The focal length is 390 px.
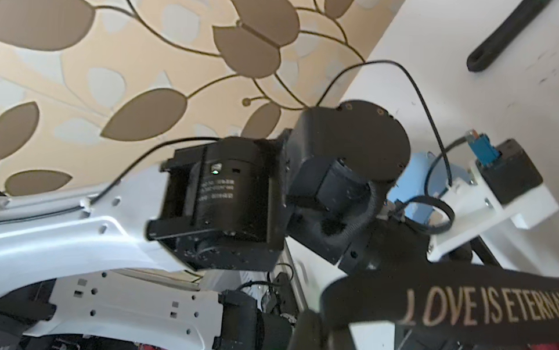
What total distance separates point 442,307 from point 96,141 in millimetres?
751

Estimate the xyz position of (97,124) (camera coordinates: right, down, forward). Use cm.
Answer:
(-32.6, -9.1, 73.5)

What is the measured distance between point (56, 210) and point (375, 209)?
0.239 meters

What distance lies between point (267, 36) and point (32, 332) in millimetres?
523

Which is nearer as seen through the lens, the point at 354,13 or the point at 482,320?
the point at 482,320

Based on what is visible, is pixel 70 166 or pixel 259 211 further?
pixel 70 166

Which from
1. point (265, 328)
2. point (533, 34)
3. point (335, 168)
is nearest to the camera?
point (335, 168)

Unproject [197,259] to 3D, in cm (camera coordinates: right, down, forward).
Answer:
(-5.7, 5.4, 29.9)

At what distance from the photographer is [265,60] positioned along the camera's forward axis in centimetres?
73.5

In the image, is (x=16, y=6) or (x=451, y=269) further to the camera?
(x=16, y=6)

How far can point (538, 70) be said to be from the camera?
39.8 centimetres

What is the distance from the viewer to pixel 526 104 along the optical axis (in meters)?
0.400

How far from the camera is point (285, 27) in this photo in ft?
2.320

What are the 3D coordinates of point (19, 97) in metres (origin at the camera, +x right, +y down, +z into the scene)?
(-0.427, -0.125, 0.678)

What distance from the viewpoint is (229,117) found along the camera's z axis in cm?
78.8

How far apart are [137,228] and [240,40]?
19.29 inches

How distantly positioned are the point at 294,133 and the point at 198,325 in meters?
0.336

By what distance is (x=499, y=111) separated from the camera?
0.425 meters

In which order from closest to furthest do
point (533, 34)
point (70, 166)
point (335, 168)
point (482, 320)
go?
point (482, 320)
point (335, 168)
point (533, 34)
point (70, 166)

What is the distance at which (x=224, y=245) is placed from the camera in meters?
0.285

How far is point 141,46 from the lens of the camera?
67.1 cm

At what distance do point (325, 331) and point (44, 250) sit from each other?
285 mm

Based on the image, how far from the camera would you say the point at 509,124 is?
1.348 ft
